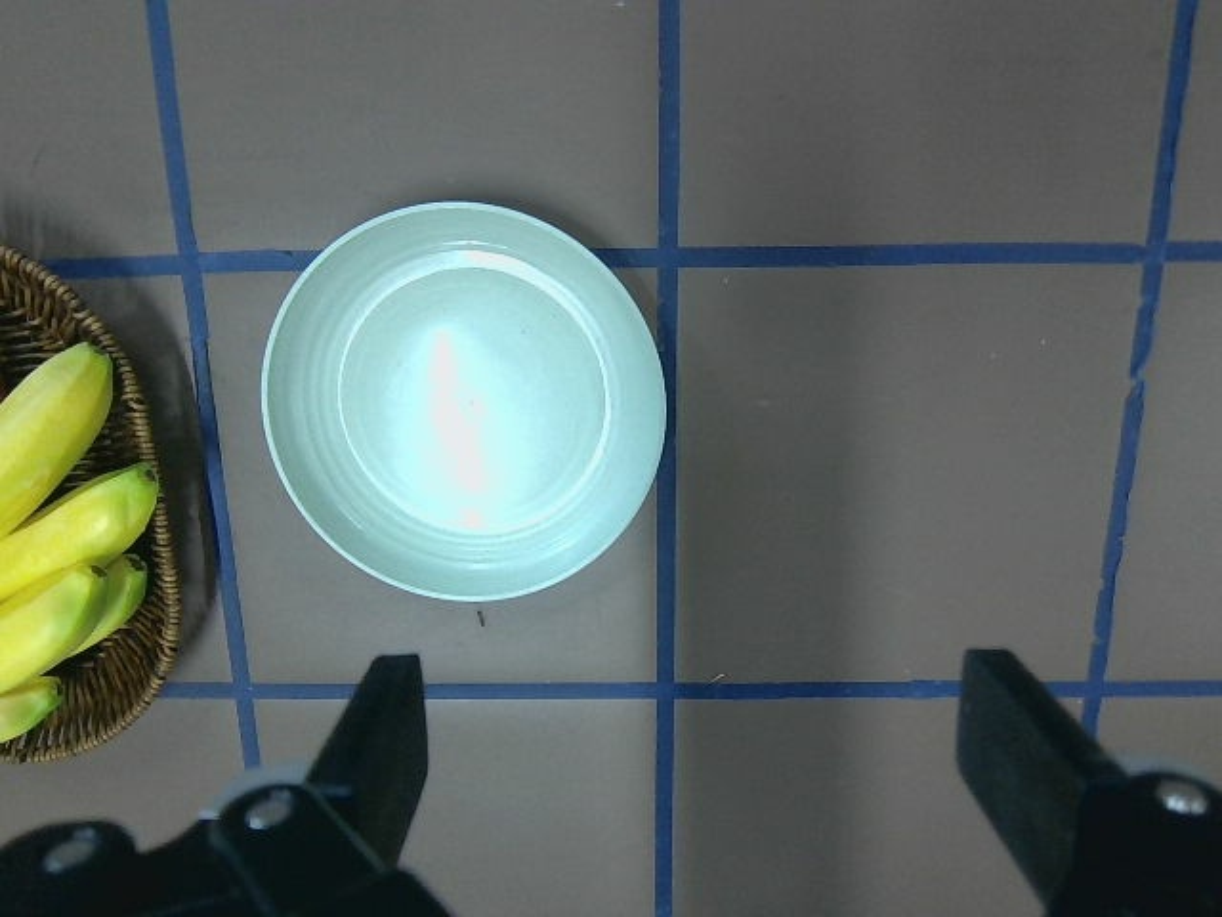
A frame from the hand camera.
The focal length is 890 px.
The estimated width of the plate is 19.6 centimeters.
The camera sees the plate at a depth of 45.2 centimeters.
